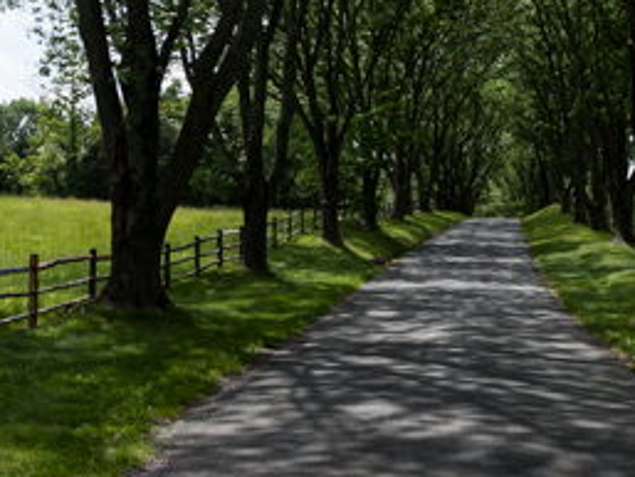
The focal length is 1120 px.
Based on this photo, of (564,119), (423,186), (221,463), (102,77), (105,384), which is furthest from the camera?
(423,186)

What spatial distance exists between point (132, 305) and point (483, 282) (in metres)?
11.2

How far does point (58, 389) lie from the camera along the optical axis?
12.3m

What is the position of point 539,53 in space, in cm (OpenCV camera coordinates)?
(940, -778, 4588)

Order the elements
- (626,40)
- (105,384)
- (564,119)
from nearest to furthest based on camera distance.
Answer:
(105,384) → (626,40) → (564,119)

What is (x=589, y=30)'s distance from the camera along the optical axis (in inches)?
1367

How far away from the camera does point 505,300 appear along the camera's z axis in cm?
2278

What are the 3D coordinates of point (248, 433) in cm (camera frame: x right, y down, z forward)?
(-59, 176, 1034)

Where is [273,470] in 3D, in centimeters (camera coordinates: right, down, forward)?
(-31, 177, 874)

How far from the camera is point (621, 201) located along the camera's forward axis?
3525cm

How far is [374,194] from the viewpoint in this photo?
4566 centimetres

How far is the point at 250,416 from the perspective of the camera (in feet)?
36.8

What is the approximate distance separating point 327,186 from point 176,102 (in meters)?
7.02

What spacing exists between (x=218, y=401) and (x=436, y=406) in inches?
99.4

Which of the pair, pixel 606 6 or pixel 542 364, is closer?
pixel 542 364

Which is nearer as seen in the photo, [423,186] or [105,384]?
[105,384]

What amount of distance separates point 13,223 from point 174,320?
93.7 feet

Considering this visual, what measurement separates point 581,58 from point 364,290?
12995 mm

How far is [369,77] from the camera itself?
1499 inches

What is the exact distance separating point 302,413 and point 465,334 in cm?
644

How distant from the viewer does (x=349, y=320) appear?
19.7 m

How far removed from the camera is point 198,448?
389 inches
